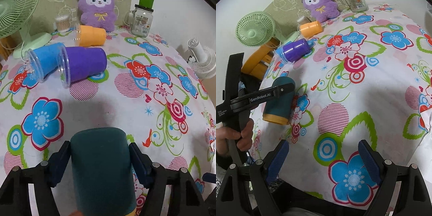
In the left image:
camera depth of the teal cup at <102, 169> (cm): 7.8
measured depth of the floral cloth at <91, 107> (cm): 17.0
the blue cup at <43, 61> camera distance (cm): 15.2
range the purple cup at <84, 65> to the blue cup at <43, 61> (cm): 8.1
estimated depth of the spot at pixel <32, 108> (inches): 6.2
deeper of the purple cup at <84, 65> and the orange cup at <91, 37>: orange cup
